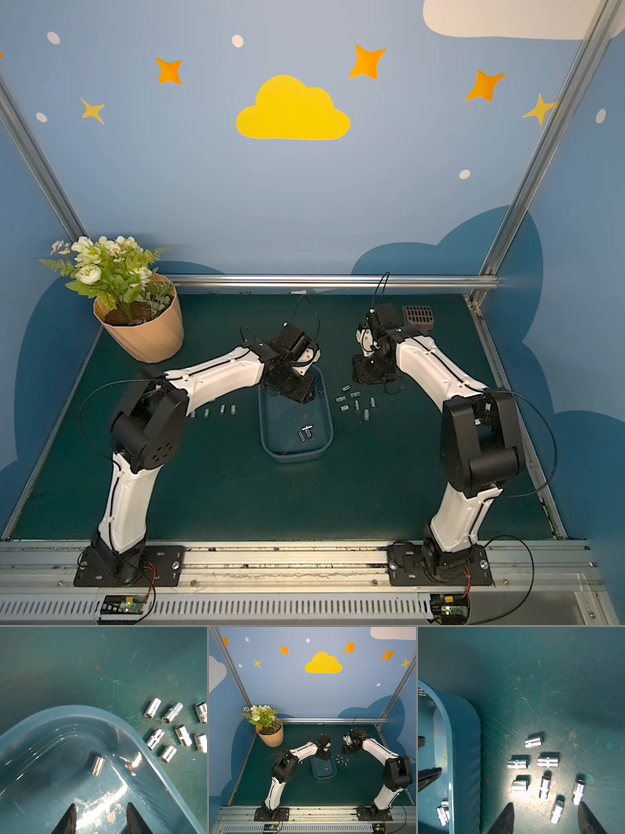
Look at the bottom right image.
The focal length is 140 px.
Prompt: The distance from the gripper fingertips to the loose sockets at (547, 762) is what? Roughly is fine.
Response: Estimated at 78 millimetres.

